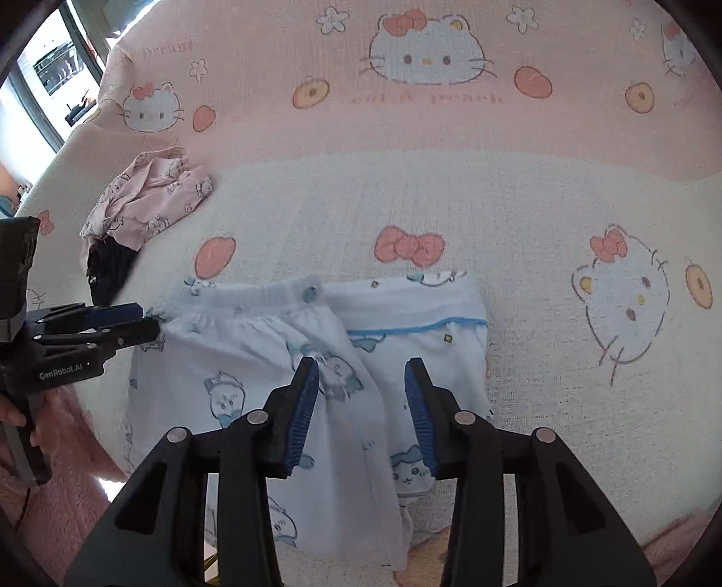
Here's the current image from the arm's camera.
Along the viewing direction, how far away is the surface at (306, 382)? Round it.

Roughly 10 centimeters.

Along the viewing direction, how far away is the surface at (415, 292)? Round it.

Roughly 18 centimeters.

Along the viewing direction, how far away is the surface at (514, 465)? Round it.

Roughly 6 centimeters.

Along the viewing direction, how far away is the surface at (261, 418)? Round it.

Roughly 8 centimeters.

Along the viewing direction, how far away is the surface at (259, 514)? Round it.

Roughly 5 centimeters.

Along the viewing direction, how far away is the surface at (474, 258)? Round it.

Roughly 20 centimeters.

